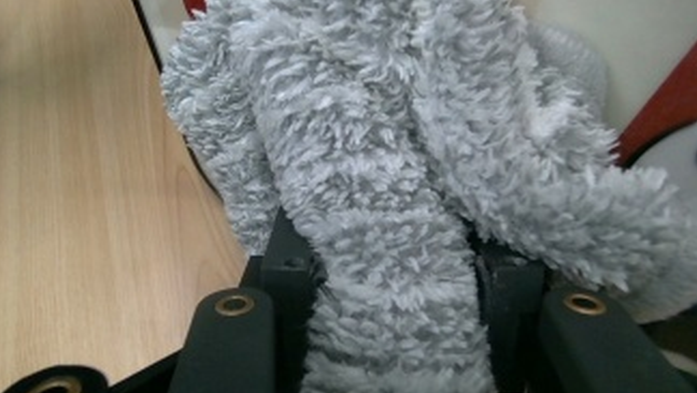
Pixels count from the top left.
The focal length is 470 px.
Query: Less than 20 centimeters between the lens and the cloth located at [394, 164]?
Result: yes
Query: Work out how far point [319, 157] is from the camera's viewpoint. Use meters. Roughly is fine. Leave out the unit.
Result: 0.08
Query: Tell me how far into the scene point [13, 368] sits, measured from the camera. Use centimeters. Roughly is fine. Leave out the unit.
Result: 22
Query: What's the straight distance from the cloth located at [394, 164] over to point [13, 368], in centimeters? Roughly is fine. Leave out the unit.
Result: 23
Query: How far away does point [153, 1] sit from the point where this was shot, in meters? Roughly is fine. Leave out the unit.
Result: 0.15
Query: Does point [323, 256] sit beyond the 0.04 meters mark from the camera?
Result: yes
